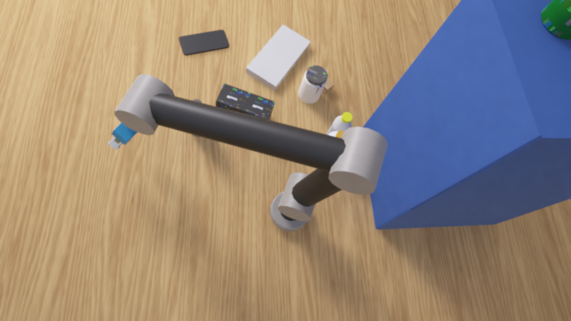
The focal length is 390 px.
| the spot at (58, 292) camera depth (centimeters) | 94.9 |
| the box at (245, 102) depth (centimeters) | 113.4 |
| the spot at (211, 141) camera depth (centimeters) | 116.7 |
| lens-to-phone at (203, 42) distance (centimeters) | 128.5 |
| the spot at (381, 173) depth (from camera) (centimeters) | 111.0 |
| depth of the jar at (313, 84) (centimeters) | 117.4 |
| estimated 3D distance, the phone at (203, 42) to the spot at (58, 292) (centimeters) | 83.5 |
